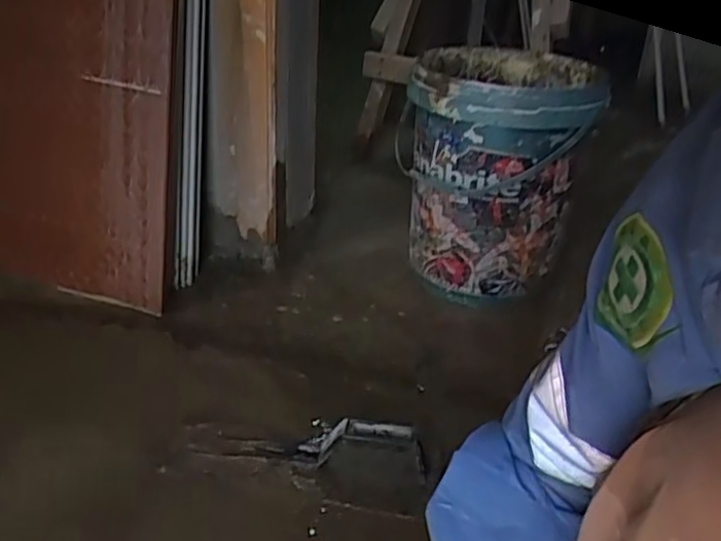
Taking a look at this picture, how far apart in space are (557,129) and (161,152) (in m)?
0.57

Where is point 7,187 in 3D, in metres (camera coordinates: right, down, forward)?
(-0.568, -0.133, 1.126)

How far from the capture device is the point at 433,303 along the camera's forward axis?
114.4 cm

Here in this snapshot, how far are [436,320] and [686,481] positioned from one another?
0.84 metres

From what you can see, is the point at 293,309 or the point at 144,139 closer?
the point at 144,139

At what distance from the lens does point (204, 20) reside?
1.06 m

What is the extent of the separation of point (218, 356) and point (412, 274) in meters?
0.42

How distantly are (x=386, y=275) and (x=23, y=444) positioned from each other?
708mm

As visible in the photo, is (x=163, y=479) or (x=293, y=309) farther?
(x=293, y=309)

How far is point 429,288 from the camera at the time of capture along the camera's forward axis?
1.17m

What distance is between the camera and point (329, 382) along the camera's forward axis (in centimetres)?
90.2

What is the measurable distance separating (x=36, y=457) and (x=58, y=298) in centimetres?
40.6

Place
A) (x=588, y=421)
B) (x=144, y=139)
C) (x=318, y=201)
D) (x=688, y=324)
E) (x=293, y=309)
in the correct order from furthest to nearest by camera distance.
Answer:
1. (x=318, y=201)
2. (x=293, y=309)
3. (x=144, y=139)
4. (x=588, y=421)
5. (x=688, y=324)

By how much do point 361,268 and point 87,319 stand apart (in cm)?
48.6

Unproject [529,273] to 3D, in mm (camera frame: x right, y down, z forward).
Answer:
(270, 4, 1119)

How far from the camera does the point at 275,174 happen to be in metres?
1.14

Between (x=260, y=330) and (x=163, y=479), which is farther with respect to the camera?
(x=260, y=330)

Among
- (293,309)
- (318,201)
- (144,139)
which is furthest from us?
(318,201)

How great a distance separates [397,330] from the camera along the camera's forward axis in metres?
1.08

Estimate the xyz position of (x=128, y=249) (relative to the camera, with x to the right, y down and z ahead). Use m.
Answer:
(-0.346, -0.031, 1.042)

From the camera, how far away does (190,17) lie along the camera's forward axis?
104.2 cm

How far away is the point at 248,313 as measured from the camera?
107.3 cm

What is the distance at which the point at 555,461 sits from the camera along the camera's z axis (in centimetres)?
40.9
